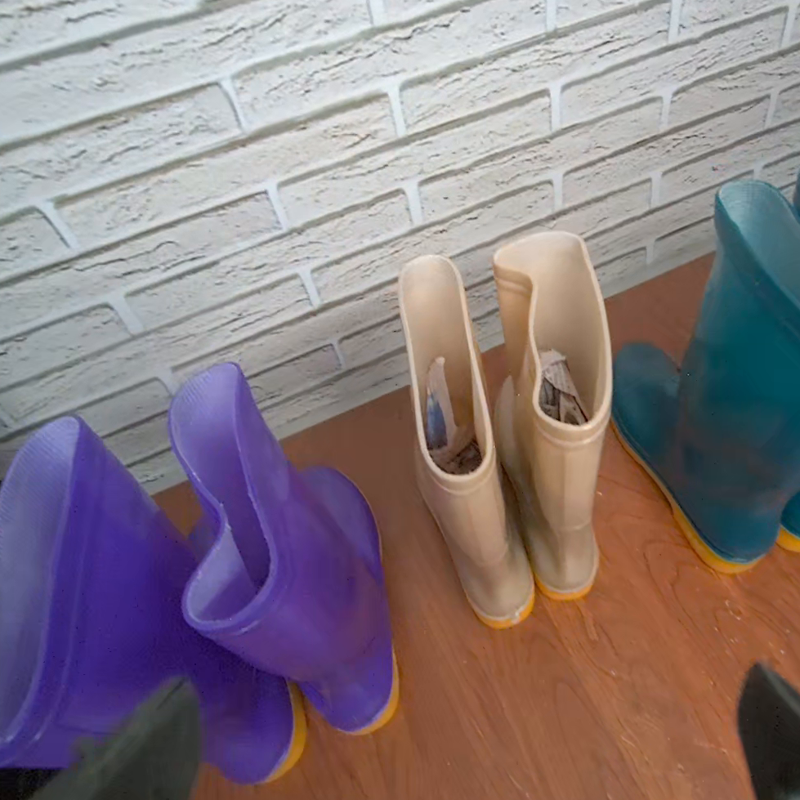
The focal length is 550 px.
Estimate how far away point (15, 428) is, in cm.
56.2
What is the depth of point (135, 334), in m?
0.555
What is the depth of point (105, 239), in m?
0.494
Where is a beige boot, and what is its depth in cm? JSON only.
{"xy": [560, 446], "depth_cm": 28.7}
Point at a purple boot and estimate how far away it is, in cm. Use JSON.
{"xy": [287, 599], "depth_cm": 25.1}
